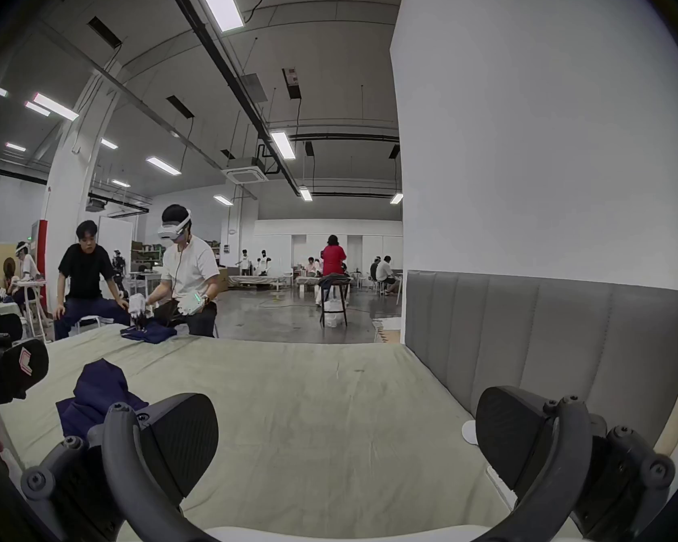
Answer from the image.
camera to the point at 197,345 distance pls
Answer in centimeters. Estimated at 96.5 cm.
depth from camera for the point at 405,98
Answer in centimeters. The camera is 136.3 cm from the point at 405,98.
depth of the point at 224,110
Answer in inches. Its depth is about 193.4 in.
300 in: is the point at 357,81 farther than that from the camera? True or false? false
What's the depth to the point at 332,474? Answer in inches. About 12.7 in.
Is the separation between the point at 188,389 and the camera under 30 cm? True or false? false
